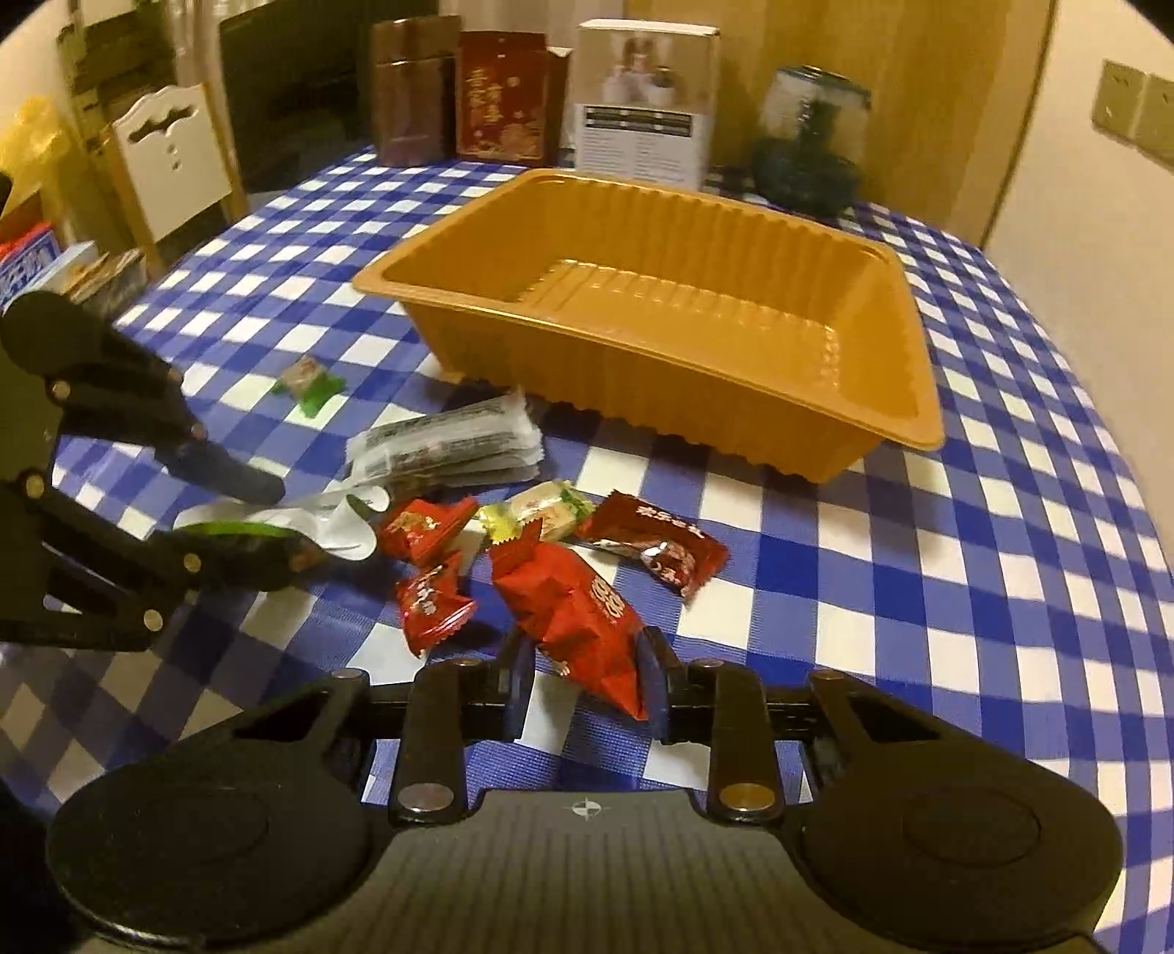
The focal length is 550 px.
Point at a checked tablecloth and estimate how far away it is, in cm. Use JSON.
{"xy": [954, 587], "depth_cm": 21.3}
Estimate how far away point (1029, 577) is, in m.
0.217
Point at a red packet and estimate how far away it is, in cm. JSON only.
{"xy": [579, 609], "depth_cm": 14.0}
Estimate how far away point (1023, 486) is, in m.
0.259
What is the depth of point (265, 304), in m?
0.335
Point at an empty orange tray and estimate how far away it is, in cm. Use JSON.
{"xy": [734, 374], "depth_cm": 19.4}
